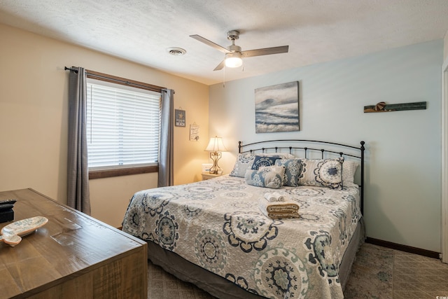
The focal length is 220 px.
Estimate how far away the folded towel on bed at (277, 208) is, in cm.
162.9
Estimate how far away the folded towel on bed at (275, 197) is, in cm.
177.1
